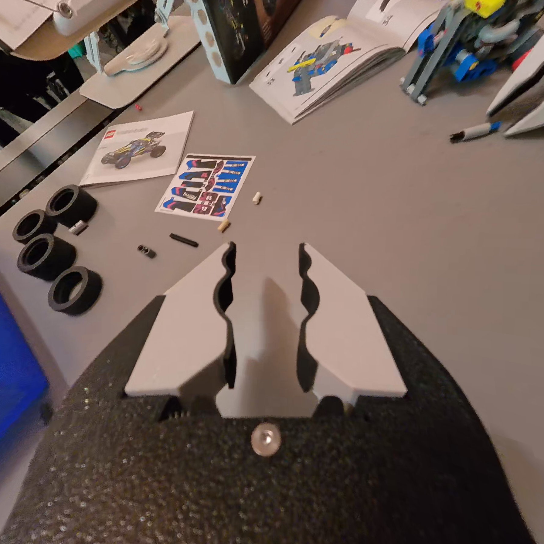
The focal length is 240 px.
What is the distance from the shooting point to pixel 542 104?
16.2cm

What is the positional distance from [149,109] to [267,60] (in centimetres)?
17.0

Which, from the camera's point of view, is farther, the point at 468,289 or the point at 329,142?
the point at 329,142

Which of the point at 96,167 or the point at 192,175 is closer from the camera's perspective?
the point at 192,175

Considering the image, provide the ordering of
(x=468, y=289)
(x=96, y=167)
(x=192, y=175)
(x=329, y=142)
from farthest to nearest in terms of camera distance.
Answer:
(x=96, y=167) > (x=192, y=175) > (x=329, y=142) > (x=468, y=289)

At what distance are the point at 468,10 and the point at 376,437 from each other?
0.889 feet

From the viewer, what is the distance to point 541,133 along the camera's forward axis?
0.177 m

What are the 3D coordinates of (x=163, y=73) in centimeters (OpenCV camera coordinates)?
(-16.2, -29.5, 36.0)

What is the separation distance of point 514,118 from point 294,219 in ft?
0.591

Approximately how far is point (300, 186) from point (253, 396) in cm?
16.7

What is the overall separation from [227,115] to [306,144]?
11.6cm

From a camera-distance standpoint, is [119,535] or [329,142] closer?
[119,535]

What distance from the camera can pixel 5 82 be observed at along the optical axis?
1230mm

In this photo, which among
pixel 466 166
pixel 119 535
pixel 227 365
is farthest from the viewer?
pixel 466 166

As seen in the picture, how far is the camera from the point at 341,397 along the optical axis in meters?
0.066

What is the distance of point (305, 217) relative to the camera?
19.8 cm

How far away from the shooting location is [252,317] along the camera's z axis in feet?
0.572

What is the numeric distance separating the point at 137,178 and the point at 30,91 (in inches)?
72.65

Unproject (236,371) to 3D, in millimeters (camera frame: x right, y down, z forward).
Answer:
(-24, 66, 161)

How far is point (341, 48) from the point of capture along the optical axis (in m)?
0.250

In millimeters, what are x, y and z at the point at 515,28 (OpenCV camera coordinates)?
(171, -171, 173)

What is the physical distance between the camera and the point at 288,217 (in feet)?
0.665

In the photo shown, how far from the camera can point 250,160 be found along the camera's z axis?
9.52 inches
